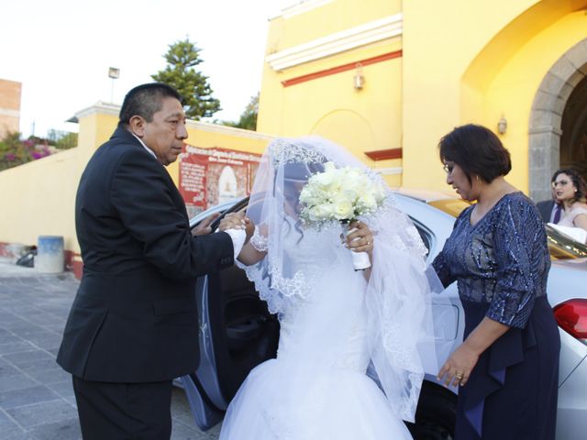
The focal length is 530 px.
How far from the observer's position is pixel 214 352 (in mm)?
2961

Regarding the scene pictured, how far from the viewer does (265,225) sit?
246 cm

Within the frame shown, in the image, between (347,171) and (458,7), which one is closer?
(347,171)

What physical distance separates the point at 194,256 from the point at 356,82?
29.2ft

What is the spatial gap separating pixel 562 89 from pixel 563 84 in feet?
0.26

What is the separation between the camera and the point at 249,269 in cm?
258

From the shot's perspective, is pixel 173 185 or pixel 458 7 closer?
pixel 173 185

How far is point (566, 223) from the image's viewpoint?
471 cm

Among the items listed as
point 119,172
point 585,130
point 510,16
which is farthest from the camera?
point 585,130

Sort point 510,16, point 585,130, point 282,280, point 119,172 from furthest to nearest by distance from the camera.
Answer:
1. point 585,130
2. point 510,16
3. point 282,280
4. point 119,172

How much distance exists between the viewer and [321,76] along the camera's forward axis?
1111cm

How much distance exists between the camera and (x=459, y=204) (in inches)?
127

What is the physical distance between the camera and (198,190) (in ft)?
32.4

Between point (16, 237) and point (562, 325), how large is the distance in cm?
1480

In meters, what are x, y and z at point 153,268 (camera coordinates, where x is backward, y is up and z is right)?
(-2.03, -0.18, -0.54)

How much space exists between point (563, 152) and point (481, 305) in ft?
30.7

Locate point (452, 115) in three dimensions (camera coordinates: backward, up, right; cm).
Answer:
(-871, 172, 262)

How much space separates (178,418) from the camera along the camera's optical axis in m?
3.92

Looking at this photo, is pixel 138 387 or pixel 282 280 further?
pixel 282 280

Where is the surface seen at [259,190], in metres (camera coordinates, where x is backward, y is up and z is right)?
(-2.54, 0.14, -0.17)

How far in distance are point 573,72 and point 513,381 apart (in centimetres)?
749

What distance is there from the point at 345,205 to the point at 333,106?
29.8 ft

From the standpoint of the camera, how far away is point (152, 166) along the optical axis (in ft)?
6.55
